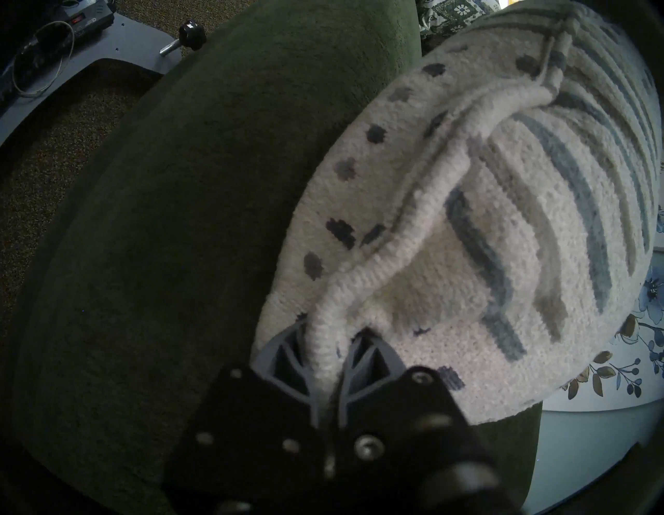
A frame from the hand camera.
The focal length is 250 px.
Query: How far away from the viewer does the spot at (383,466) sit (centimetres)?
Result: approximately 4.7 centimetres
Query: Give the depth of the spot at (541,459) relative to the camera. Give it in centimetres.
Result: approximately 65.2 centimetres
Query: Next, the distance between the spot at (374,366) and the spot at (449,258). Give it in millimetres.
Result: approximately 48 millimetres
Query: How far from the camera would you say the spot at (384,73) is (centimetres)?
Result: approximately 26.7 centimetres
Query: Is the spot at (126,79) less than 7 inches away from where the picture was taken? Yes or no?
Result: no
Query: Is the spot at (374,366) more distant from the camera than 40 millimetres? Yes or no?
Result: yes
